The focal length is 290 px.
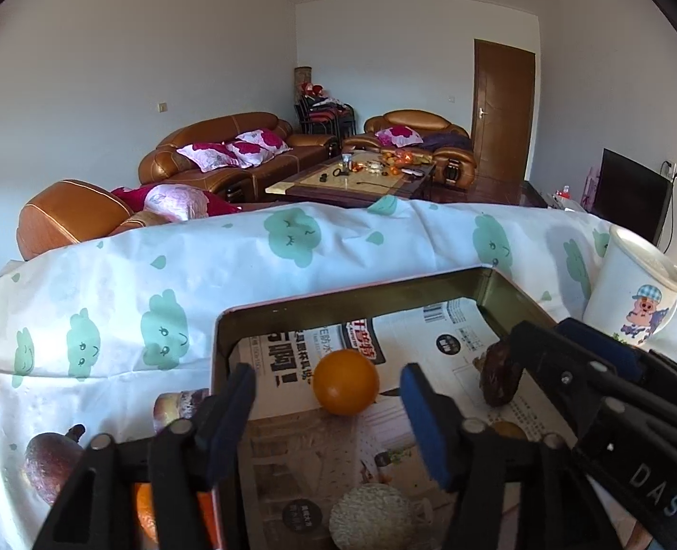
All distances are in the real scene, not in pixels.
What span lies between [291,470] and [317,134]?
147.08 inches

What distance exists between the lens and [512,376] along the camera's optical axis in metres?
0.134

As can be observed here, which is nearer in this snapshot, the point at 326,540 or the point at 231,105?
the point at 326,540

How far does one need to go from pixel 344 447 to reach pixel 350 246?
141mm

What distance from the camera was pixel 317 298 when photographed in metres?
0.177

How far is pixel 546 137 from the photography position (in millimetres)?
2763

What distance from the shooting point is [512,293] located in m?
0.183

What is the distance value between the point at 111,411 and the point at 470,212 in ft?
1.098

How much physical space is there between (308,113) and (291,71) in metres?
0.891

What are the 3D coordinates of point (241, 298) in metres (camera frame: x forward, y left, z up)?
(0.203, 0.070, -0.017)

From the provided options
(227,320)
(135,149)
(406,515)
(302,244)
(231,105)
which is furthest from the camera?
(231,105)

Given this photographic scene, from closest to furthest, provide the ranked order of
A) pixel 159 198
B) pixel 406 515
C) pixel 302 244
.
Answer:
pixel 406 515, pixel 302 244, pixel 159 198

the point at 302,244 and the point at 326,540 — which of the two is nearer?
the point at 326,540

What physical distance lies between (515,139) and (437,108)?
119.4 centimetres

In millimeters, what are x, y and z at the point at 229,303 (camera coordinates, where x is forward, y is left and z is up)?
(201, 79, -20)

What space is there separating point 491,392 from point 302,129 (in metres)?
4.230

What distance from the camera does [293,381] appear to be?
0.171m

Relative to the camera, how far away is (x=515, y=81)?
281.3cm

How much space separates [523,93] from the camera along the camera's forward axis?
2.850 metres

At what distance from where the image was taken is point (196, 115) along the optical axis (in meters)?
2.384

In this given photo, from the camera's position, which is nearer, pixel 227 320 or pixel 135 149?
pixel 227 320

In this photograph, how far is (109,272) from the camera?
0.637 feet

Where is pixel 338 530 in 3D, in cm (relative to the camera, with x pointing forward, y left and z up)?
(7.7, -0.1, -9.4)
